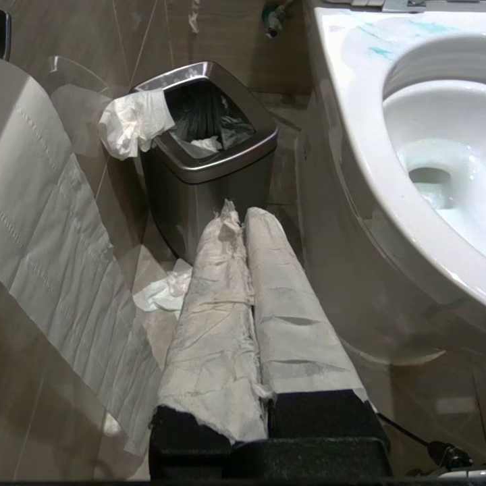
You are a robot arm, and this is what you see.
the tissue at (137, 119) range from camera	67.4 cm
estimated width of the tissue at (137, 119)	10.7 cm
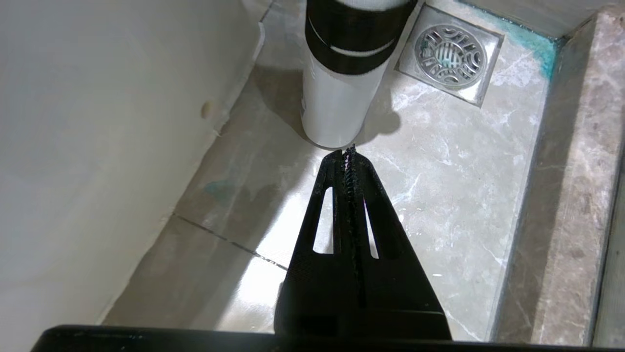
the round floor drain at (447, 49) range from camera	37.6 cm
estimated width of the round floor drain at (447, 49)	8.5 cm
